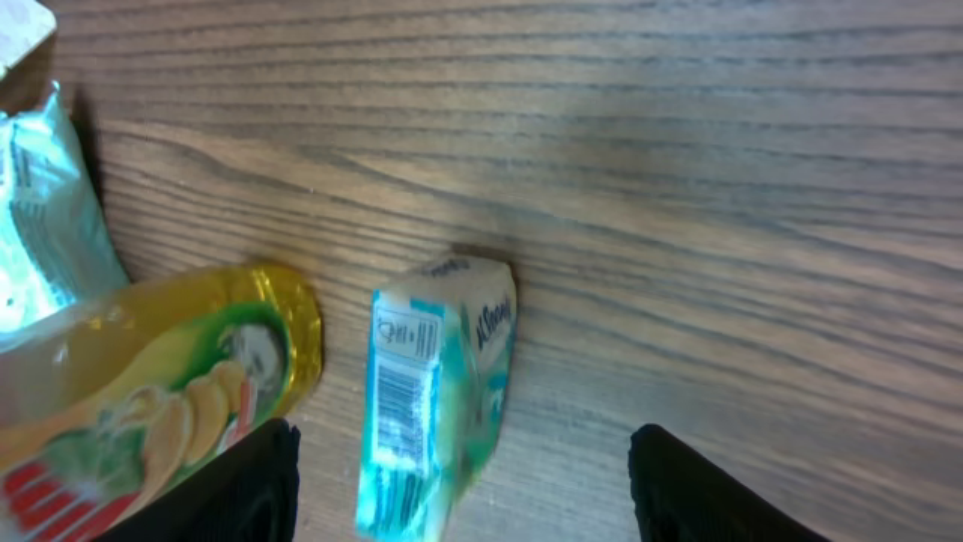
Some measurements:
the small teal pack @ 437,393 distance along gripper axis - 0.9 in
